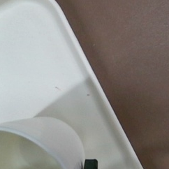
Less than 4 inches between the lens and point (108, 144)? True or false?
false

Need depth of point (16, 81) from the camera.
about 8.1 inches

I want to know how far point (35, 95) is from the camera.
about 8.1 inches

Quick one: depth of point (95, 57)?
about 7.8 inches

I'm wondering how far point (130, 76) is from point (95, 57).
about 1.1 inches

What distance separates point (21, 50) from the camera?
about 8.0 inches

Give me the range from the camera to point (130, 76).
about 7.7 inches

